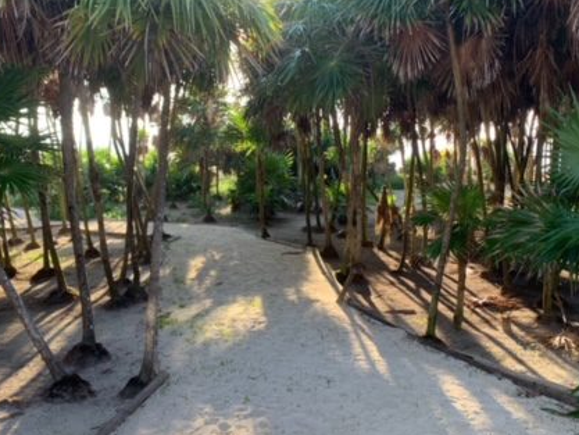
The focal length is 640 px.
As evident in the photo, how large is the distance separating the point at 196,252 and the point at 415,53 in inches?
319

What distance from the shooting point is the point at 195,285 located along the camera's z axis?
37.7 ft

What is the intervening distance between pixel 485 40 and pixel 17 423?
22.4 feet

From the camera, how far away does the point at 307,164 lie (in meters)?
18.0

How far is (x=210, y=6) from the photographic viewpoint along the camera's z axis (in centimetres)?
570

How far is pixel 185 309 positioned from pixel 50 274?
3907 millimetres

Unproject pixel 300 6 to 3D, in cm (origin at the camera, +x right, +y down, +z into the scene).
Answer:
(17, -327, 998)

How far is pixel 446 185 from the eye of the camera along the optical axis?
936 cm

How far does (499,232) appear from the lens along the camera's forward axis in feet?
21.9

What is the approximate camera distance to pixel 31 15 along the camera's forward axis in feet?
21.1

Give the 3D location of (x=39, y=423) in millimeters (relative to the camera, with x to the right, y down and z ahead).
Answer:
(-2482, 2043, 6266)

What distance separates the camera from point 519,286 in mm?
11794

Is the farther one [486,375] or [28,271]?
[28,271]

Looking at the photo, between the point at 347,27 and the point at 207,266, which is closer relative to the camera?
the point at 347,27

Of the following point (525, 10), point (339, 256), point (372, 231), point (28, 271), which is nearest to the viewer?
point (525, 10)

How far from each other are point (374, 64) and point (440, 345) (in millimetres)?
4332

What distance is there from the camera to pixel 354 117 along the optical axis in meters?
10.9

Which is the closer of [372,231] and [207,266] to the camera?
[207,266]

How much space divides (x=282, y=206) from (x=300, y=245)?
7.37 metres

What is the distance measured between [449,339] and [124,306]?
16.9ft

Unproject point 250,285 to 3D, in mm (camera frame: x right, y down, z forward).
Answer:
(-699, 1231, 11445)

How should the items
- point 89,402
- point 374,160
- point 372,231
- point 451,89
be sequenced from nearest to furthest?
point 89,402 → point 451,89 → point 372,231 → point 374,160

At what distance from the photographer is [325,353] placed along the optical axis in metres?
7.65
